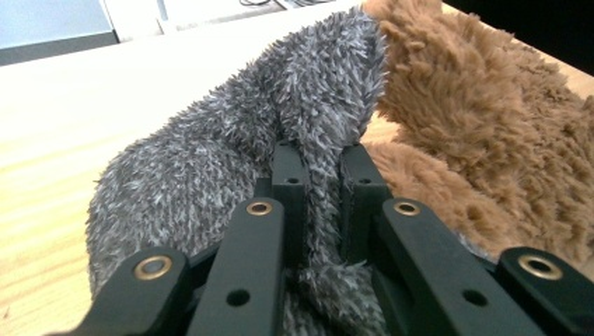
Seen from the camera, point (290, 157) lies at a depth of 9.5cm.
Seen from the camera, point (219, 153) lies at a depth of 10.9cm.
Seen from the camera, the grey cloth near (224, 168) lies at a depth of 10.5cm.
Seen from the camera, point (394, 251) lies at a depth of 6.8cm.
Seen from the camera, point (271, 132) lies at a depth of 11.0cm.
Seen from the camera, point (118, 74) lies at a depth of 33.4cm.
